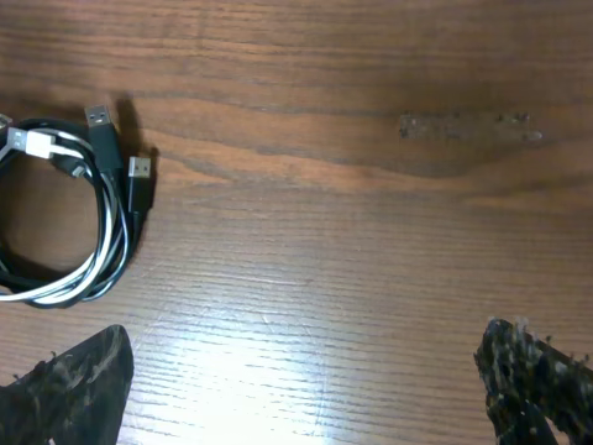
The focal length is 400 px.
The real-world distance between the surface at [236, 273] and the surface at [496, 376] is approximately 17.8 centimetres.
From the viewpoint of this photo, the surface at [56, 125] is 24.2 centimetres away.
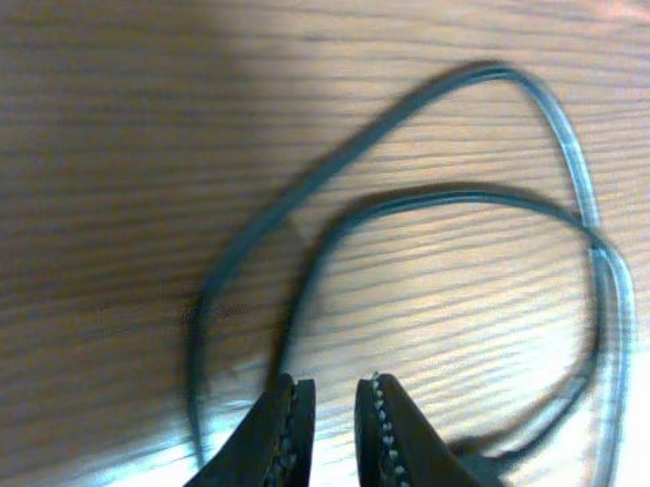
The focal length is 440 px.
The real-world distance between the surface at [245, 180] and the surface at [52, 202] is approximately 4.0 centimetres.
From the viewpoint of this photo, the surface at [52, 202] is 9.0 centimetres away.
